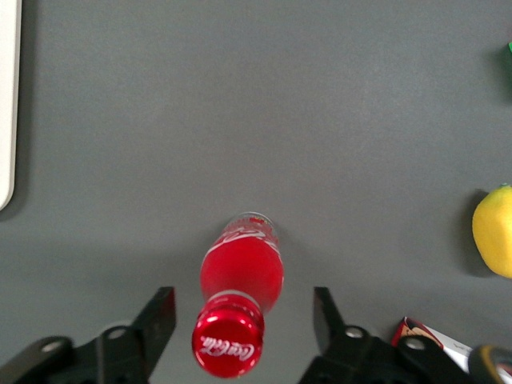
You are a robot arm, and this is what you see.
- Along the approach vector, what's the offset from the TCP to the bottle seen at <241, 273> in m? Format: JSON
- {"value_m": 0.010}
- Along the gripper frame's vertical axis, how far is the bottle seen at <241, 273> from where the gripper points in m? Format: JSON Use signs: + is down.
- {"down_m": -0.009}
